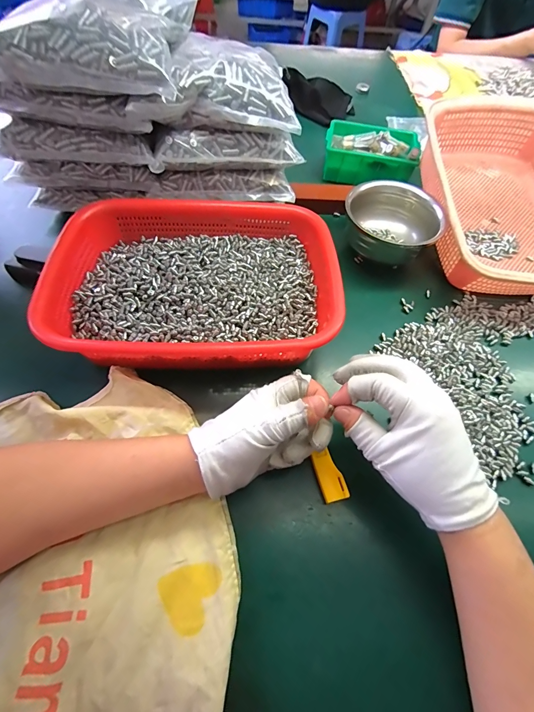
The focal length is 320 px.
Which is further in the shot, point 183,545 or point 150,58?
point 150,58

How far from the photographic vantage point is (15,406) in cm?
29.1

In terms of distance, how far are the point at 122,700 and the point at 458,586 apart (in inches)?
9.17

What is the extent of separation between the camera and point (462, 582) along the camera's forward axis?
0.211 metres

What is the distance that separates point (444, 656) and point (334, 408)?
0.185 meters

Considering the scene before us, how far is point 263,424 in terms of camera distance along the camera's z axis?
0.766 ft

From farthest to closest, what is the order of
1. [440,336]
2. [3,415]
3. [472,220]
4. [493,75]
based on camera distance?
[493,75] > [472,220] > [440,336] > [3,415]

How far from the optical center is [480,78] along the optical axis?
764mm

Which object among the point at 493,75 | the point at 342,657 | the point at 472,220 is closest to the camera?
the point at 342,657

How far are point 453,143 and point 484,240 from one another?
165mm

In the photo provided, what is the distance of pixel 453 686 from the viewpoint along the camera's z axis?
0.214 metres

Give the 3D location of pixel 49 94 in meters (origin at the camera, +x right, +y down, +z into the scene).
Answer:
(-0.219, -0.263, 0.317)

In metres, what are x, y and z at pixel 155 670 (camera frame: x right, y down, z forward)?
(-0.074, 0.209, 0.210)

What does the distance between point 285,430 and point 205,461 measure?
0.204ft

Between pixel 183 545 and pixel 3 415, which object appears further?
pixel 3 415

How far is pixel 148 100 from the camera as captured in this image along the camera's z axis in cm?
31.8

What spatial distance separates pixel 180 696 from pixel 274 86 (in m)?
0.530

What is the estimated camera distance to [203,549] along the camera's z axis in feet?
0.802

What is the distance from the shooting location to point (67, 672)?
0.207m

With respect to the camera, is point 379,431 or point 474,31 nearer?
point 379,431

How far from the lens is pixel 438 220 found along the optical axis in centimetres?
39.4

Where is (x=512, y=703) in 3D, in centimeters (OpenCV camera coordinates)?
(14.3, 20.3, 18.4)

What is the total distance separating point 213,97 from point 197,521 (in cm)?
41.5
